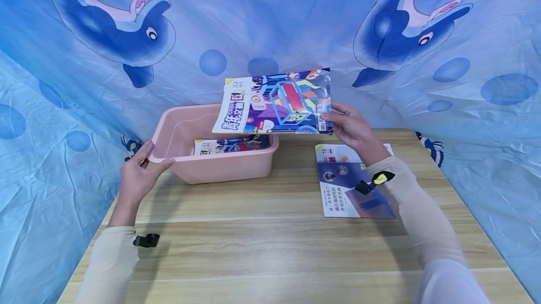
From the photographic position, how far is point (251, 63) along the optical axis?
1.698ft

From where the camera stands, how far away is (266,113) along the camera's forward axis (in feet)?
1.50

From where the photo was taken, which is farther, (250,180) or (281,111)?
(250,180)

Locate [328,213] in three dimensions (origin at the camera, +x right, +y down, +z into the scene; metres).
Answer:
(0.146, 0.186, 0.531)

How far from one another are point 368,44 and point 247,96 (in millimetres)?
306

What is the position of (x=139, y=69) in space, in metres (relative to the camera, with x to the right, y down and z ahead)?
(-0.353, -0.237, 0.512)

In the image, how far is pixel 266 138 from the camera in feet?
2.15

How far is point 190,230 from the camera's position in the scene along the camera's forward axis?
51.4 centimetres

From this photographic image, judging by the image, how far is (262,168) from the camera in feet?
1.86

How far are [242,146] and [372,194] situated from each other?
1.418ft

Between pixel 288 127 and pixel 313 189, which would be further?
pixel 313 189

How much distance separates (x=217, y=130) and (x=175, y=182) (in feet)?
0.97

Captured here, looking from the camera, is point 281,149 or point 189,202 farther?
point 281,149

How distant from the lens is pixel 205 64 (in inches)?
20.63

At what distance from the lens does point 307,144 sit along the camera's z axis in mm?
721

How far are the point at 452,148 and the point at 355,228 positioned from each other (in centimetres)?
41.3

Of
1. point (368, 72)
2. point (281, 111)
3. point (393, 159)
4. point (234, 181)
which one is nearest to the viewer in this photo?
point (393, 159)

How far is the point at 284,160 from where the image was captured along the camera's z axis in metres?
0.66

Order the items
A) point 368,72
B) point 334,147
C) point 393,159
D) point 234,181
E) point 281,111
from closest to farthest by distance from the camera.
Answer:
point 393,159 < point 281,111 < point 368,72 < point 234,181 < point 334,147

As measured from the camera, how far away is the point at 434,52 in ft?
1.53

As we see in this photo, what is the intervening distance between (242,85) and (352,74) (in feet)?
0.96

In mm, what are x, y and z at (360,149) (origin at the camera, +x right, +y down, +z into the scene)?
(182, -6, 417)

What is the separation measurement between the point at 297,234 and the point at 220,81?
515 millimetres
